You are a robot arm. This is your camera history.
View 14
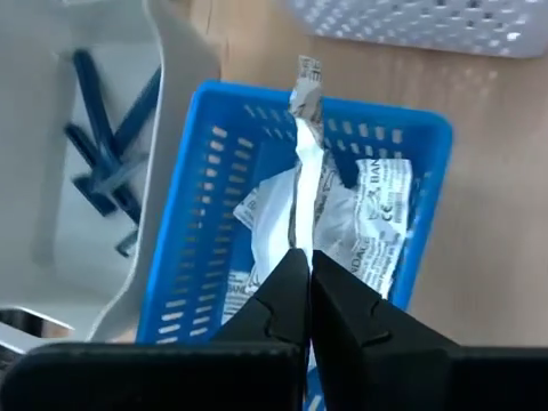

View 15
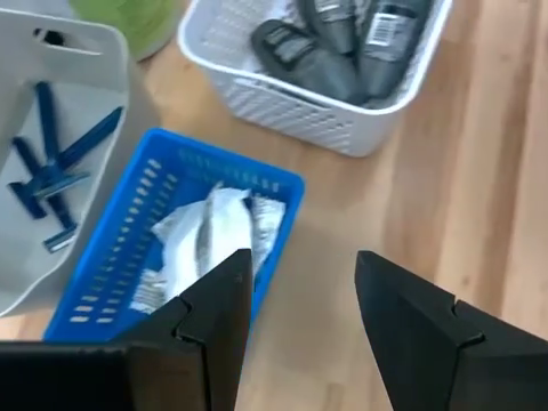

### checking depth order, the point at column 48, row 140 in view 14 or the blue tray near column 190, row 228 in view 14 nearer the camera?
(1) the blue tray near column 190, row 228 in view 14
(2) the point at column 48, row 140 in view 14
(1) the blue tray near column 190, row 228 in view 14

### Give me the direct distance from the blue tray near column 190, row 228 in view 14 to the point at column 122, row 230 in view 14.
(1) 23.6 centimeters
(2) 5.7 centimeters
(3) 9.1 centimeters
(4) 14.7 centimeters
(3) 9.1 centimeters

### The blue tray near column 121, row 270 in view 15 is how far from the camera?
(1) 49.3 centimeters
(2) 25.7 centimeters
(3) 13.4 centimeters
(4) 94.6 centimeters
(2) 25.7 centimeters

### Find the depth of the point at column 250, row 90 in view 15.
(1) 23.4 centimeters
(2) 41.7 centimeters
(1) 23.4 centimeters

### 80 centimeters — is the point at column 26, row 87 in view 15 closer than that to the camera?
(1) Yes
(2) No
(1) Yes

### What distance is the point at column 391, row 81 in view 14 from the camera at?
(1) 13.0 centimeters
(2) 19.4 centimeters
(2) 19.4 centimeters

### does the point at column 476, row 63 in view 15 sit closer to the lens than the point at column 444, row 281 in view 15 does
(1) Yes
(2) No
(2) No

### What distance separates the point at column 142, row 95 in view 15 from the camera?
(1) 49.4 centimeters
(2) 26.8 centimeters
(2) 26.8 centimeters

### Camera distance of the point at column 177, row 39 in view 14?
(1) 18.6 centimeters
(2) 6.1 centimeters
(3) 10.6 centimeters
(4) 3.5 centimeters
(1) 18.6 centimeters

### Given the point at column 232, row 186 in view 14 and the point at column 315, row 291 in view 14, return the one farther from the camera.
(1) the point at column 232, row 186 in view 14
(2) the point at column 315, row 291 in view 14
(1) the point at column 232, row 186 in view 14

